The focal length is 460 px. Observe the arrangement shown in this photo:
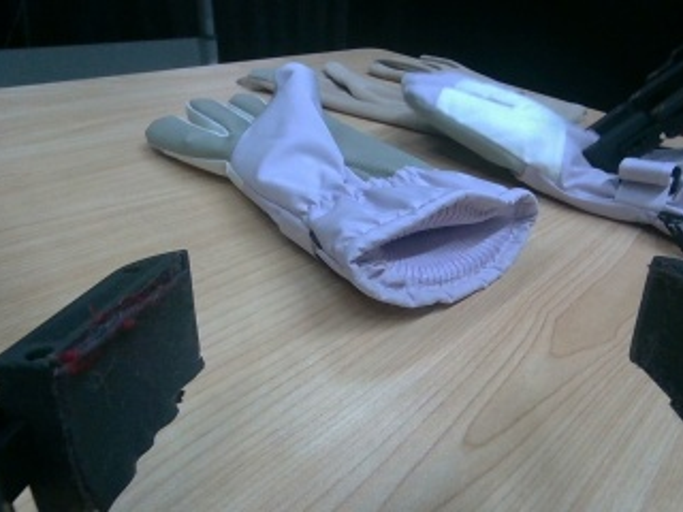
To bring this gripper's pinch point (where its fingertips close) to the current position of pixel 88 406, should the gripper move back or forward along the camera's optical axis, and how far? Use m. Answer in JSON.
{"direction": "back", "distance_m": 0.049}

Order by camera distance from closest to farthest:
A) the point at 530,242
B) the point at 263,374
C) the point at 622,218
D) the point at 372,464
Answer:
1. the point at 372,464
2. the point at 263,374
3. the point at 530,242
4. the point at 622,218

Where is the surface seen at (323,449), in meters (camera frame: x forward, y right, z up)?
(0.143, -0.005, -0.059)

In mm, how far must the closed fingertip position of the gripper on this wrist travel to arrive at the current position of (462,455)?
65

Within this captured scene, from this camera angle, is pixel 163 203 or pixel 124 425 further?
pixel 163 203

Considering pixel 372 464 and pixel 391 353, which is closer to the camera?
pixel 372 464

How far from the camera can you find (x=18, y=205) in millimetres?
255

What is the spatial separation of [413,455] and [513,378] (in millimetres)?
52

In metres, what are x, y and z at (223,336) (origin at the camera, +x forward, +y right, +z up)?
(0.181, -0.045, -0.031)

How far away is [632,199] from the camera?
0.258 meters

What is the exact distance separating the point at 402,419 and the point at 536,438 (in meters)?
0.044

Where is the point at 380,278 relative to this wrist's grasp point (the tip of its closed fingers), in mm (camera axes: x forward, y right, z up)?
(71, -1, -1)

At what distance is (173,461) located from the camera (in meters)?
0.138

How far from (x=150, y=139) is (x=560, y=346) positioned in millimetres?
268

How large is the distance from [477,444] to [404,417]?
0.025m

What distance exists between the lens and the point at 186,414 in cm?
15.1

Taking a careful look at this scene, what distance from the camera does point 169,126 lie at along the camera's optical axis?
0.296 meters

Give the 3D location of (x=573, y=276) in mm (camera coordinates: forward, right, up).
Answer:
(222, 115, -10)

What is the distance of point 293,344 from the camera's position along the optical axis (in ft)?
0.585

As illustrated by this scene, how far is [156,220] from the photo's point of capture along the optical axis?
24.9 centimetres

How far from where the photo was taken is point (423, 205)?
18.9cm

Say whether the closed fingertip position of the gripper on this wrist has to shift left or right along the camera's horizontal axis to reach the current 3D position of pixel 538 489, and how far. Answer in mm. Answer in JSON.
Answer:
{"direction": "right", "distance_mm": 41}

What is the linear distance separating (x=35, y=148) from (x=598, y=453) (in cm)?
36.1

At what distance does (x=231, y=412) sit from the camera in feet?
0.501

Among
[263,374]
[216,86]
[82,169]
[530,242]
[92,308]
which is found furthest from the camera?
[216,86]

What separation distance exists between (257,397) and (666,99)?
0.899 feet

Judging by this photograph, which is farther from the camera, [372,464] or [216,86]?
[216,86]
